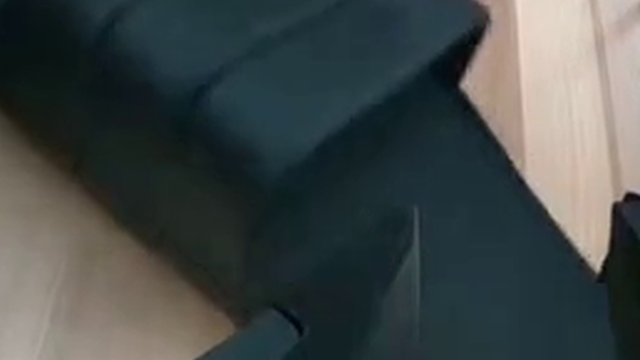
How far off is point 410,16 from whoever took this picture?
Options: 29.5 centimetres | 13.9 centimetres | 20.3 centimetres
20.3 centimetres
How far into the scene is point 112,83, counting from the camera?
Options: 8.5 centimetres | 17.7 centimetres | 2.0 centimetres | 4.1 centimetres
17.7 centimetres
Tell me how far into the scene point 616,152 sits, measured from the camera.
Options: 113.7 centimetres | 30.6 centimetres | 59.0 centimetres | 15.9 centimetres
30.6 centimetres
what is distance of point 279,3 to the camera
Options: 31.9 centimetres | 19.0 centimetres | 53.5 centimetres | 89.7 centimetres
19.0 centimetres
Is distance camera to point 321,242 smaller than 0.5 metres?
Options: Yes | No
Yes
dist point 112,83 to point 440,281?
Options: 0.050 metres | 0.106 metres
0.106 metres
